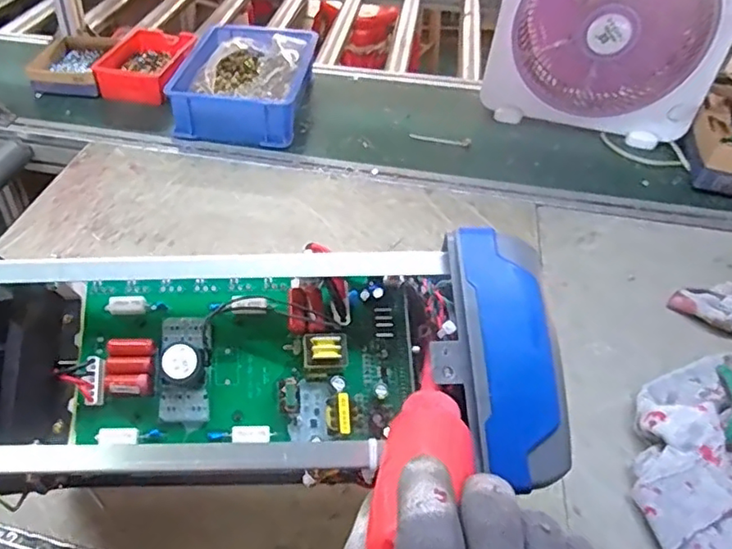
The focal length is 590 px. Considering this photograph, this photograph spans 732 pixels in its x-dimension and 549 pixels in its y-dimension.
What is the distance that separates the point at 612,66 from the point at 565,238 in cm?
35.7

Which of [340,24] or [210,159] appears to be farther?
[340,24]

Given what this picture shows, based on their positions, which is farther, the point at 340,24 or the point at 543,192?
the point at 340,24

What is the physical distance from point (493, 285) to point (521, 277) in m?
0.019

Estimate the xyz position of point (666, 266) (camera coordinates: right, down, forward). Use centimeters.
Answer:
(38.4, -1.0, 84.7)

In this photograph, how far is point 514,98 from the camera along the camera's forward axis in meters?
1.094

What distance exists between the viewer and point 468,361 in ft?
1.105

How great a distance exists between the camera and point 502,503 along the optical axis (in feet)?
0.754

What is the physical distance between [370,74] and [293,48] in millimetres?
235

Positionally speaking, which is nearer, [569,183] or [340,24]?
[569,183]

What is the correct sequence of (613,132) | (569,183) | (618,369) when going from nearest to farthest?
(618,369), (569,183), (613,132)

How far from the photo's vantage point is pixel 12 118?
0.982 metres

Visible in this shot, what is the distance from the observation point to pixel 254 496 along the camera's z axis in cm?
52.4

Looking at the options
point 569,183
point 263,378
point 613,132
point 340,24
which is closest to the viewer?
point 263,378

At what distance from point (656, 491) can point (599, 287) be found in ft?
0.964

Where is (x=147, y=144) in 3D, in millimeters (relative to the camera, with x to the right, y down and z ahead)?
(-373, -222, 960)

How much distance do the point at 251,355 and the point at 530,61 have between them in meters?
0.871

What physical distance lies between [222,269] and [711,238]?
2.561ft

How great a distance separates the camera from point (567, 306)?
0.766 metres

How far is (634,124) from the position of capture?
3.487 ft

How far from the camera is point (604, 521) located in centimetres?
56.1

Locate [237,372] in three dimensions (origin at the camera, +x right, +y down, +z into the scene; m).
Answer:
(-0.084, 0.063, 0.370)

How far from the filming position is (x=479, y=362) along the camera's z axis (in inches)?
13.17
